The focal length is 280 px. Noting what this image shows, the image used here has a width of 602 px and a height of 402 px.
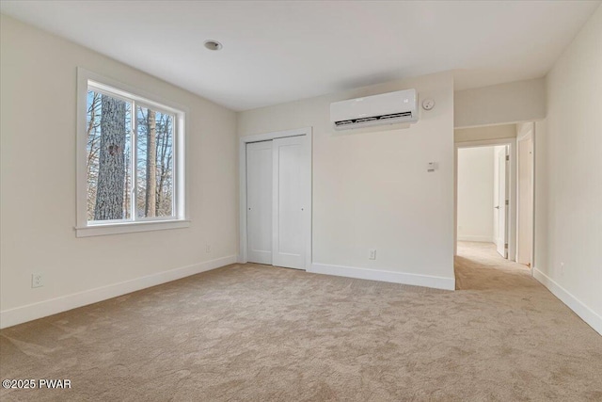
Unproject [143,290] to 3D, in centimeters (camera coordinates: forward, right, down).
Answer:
(328, -182, 103)

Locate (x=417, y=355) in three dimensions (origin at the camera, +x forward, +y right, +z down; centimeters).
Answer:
(189, 77, 103)

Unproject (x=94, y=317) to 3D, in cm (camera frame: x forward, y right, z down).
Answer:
(250, -182, 103)

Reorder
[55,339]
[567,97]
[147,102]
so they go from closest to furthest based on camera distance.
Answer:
[55,339] < [567,97] < [147,102]

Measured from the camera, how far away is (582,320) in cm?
243

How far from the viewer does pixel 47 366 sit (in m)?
1.75

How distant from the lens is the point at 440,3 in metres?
2.18

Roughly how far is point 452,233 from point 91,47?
14.0 ft

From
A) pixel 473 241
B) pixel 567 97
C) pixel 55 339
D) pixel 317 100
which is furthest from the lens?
pixel 473 241

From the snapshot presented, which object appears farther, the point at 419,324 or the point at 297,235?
the point at 297,235

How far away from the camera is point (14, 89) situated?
2369 millimetres

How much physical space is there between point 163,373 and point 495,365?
80.0 inches

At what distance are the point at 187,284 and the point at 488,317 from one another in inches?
127

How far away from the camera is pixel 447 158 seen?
3326 mm

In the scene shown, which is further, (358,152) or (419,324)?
(358,152)

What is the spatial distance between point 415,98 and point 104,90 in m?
3.44

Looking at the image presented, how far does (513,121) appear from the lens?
3.74 metres

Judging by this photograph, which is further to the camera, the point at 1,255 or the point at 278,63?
the point at 278,63

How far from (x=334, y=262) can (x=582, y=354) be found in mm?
2547

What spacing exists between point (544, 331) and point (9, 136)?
4.58 metres

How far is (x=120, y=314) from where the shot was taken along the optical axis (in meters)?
2.56

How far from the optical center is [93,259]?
287cm

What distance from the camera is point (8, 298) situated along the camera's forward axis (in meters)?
2.32
